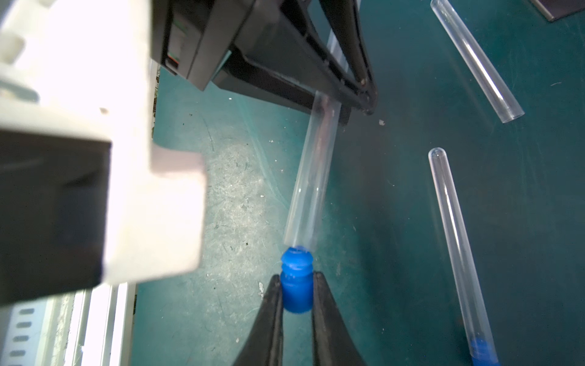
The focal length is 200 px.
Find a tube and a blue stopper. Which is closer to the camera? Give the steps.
Tube: at (504, 103), depth ≈ 20.0 cm
Blue stopper: at (295, 275), depth ≈ 8.6 cm
Depths: 8.6 < 20.0
Closer to the camera: blue stopper
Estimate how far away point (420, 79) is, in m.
0.218
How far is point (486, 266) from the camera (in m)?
0.169
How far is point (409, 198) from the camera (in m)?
0.189
